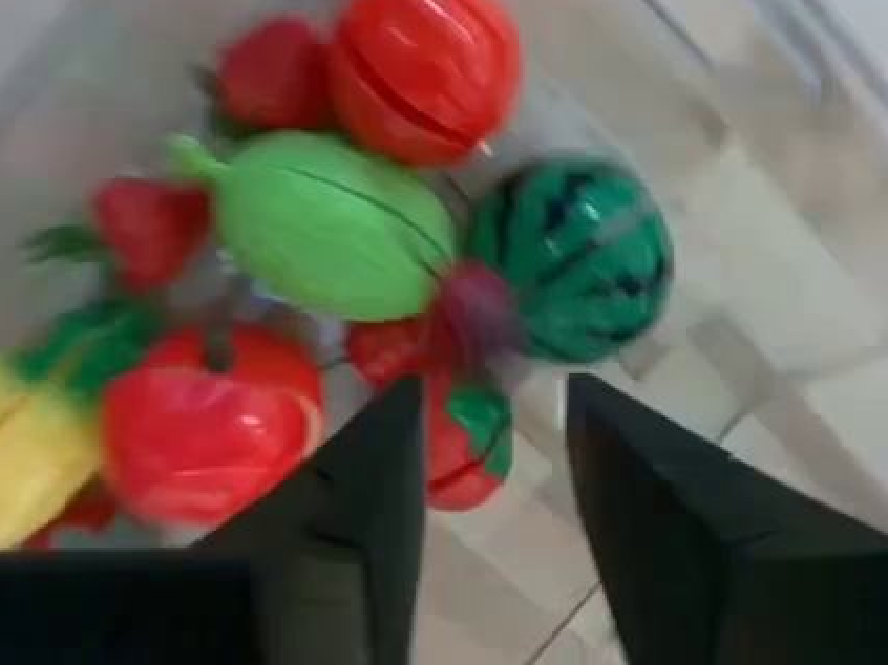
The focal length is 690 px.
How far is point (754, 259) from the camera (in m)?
0.26
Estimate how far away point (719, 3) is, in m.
0.23
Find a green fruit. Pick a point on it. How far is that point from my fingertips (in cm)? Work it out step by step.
Where the fingertips would meet: at (515, 399), depth ≈ 10.9 cm
Green fruit: at (332, 223), depth ≈ 17.6 cm
Forward = object depth - fingertip depth = 17.6 - 10.9 = 6.7 cm
Right of the fingertips ≈ -4.0 cm
Down from the fingertips ≈ -3.4 cm
Distance = √(forward² + right² + down²) = √(6.7² + (-4.0)² + (-3.4)²) = 8.5 cm
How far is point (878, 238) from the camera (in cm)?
26.3
